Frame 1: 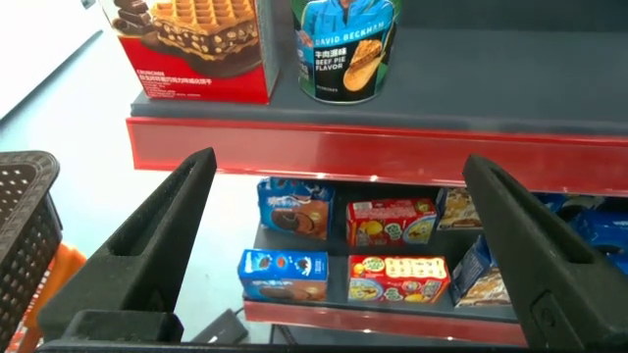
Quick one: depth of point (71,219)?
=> 51.0 inches
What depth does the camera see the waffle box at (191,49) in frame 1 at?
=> 7.9 inches
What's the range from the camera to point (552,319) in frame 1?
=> 3.1 inches
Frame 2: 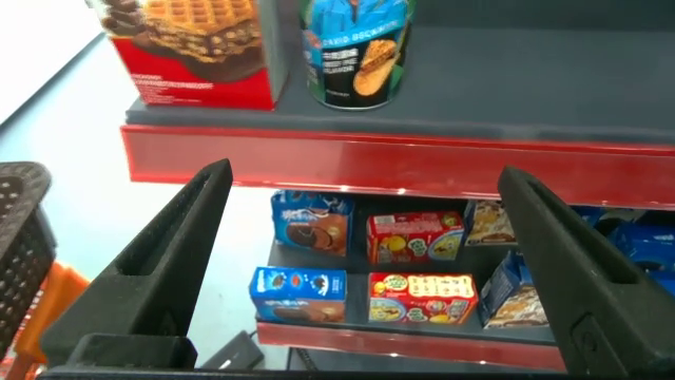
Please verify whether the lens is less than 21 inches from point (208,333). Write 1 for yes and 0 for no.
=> 0
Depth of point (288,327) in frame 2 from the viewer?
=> 20.0 inches
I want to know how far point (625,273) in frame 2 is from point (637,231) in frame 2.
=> 20.3 inches
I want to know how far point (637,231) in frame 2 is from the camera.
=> 18.3 inches
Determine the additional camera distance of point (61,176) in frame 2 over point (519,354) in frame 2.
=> 37.6 inches
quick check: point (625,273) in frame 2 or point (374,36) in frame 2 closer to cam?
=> point (625,273) in frame 2
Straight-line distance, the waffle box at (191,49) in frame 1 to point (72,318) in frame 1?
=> 6.9 inches
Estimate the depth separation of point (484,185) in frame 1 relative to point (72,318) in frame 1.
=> 1.8 inches
